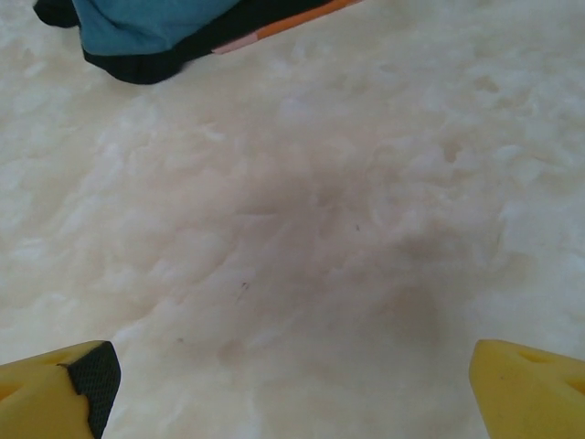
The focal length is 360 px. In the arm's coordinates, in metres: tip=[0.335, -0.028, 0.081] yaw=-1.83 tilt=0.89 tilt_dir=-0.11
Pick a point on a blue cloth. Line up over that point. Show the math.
Blue cloth: at (116, 26)
Spot straight below the gripper: (321, 370)
Offset right in the picture ≈ -0.112 m
Offset up in the picture ≈ 0.189 m
Picture right, in the arm's axes = (cos(yaw), sin(yaw)) = (cos(-1.83), sin(-1.83)) = (-0.256, -0.967)
Picture up, in the arm's axes = (-sin(yaw), cos(yaw)) = (0.967, -0.256)
Move = offset right · picture right + offset up · picture up = -0.112 · (-0.256, -0.967) + 0.189 · (0.967, -0.256) = (0.211, 0.060) m
Target = tip + move = (0.335, -0.028) + (0.211, 0.060) = (0.546, 0.032) m
Length of the move = √(0.211² + 0.060²) = 0.219 m
Lined up before the move (within 0.02 m)? 0.219 ≥ 0.02, so no
